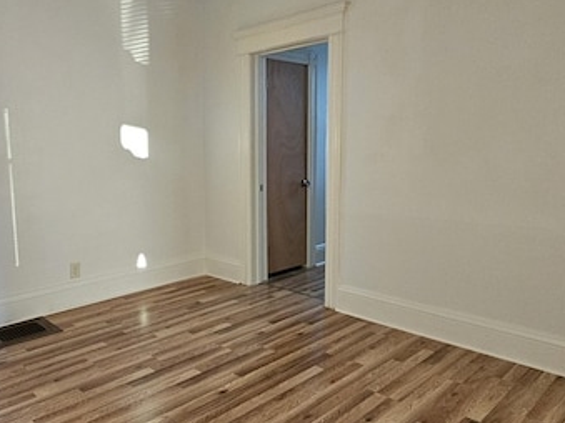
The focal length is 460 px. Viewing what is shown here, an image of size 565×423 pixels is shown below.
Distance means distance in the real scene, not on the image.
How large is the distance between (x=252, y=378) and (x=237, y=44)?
115 inches

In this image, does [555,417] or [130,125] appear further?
[130,125]

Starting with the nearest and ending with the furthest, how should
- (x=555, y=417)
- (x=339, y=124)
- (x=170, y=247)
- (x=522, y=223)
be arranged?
(x=555, y=417), (x=522, y=223), (x=339, y=124), (x=170, y=247)

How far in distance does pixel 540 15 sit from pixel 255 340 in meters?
2.56

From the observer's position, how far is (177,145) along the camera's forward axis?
4355mm

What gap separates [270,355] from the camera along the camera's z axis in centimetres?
298

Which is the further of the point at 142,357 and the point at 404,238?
the point at 404,238

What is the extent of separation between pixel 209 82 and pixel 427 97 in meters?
2.14

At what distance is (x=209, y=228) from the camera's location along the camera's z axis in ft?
15.5

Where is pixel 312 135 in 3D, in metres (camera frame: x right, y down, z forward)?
(0.27, -0.81, 5.03)

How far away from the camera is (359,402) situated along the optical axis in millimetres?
2512

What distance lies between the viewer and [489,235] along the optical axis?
3129 millimetres

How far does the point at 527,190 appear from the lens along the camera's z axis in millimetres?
2973

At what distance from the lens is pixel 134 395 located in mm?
2413

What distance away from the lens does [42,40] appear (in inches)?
128

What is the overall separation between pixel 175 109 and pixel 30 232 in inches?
69.5

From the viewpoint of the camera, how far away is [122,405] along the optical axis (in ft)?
7.59

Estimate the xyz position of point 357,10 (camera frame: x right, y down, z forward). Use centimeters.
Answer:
(50, -145, 345)

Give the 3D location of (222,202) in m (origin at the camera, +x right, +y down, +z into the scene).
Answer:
(-0.63, -0.09, 4.55)

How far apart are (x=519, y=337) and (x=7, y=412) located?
2950 millimetres

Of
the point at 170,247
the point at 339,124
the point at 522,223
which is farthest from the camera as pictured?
the point at 170,247

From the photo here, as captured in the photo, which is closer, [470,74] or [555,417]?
[555,417]

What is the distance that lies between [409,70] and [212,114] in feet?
6.39
